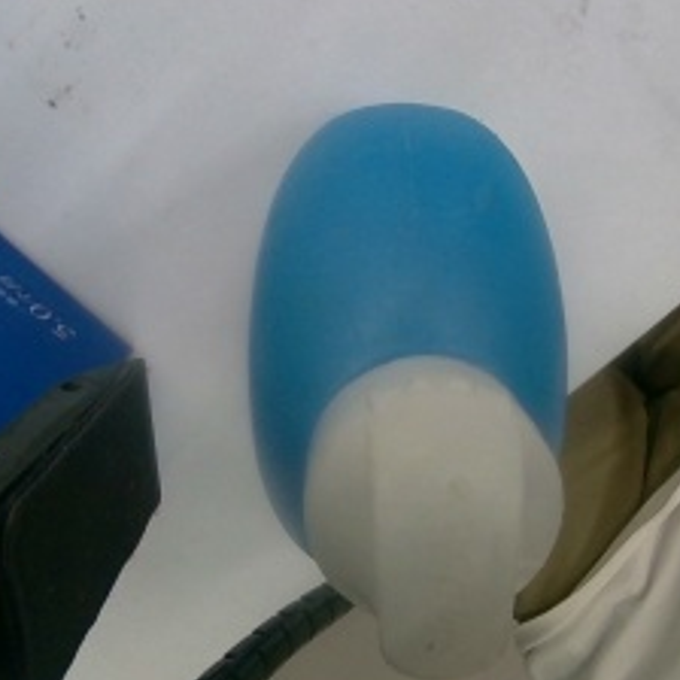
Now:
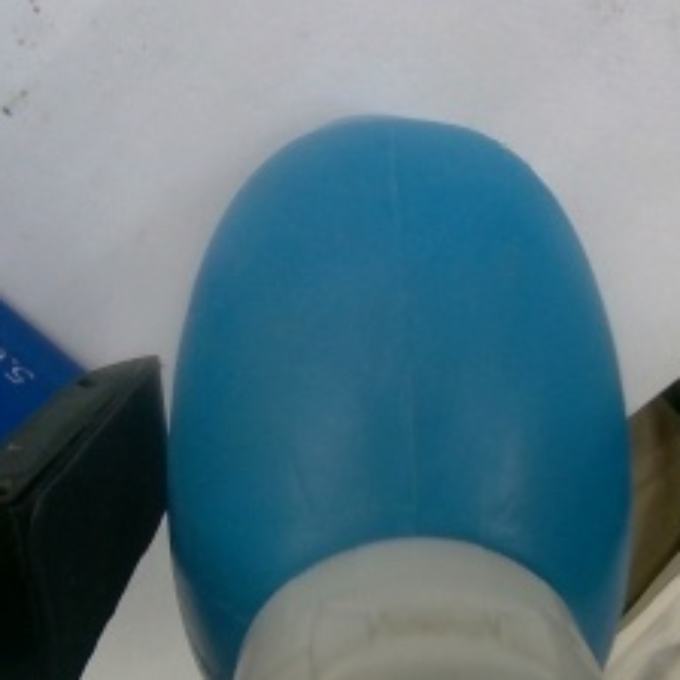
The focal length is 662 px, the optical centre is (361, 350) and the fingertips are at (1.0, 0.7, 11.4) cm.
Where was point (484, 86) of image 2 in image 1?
[466, 88]
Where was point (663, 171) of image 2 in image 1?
[616, 163]
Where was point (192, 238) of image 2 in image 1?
[214, 217]
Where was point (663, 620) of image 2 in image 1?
[623, 574]
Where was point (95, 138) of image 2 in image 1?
[130, 128]
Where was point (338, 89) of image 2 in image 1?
[342, 90]
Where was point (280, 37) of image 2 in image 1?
[293, 44]
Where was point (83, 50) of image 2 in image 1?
[121, 52]
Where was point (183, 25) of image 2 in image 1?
[209, 32]
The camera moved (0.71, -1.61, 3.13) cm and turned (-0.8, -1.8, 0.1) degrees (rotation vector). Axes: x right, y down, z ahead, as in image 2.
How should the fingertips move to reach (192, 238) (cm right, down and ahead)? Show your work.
In image 1: (214, 217)
Lens distortion: small
Without the rotation = (214, 217) rotated by (0.8, 1.8, -0.1) degrees = (235, 208)
Shift in x = 235 - 192 = 43 px
Pixels from centre = 235 - 361 = -126 px
Depth = (focal length × move right - pixels from centre × move ahead) / shift = (662 × 0.71 - (-126) × 3.13) / 43 = (470.02 - (-394.38)) / 43 = 864.4 / 43 = 20.1 cm
Right of the camera = (x - centre x) × depth / focal length = (192 - 361) × 20.1 / 662 = -5.1 cm
Down from the camera = (y - centre y) × depth / focal length = (238 - 350) × 20.1 / 662 = -3.4 cm
Offset = (right, down, depth) - fingertips = (-5.1, -3.4, 20.1) - (1.0, 0.7, 11.4) = (-6.1, -4.1, 8.7) cm
Would closing now pinch that exact spot? no
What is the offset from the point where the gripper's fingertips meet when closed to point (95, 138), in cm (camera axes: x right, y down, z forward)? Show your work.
In image 1: (130, 128)
Lens distortion: small
Without the rotation = (130, 128) rotated by (0.8, 1.8, -0.1) degrees = (152, 120)
Shift in x = 152 - 95 = 57 px
Pixels from centre = 152 - 361 = -209 px
Depth = (focal length × move right - pixels from centre × move ahead) / shift = (662 × 0.71 - (-209) × 3.13) / 57 = (470.02 - (-654.17)) / 57 = 1124.19 / 57 = 19.7 cm
Right of the camera = (x - centre x) × depth / focal length = (95 - 361) × 19.7 / 662 = -7.9 cm
Down from the camera = (y - centre y) × depth / focal length = (138 - 350) × 19.7 / 662 = -6.3 cm
Offset = (right, down, depth) - fingertips = (-7.9, -6.3, 19.7) - (1.0, 0.7, 11.4) = (-8.9, -7.0, 8.3) cm
Would closing now pinch that exact spot? no
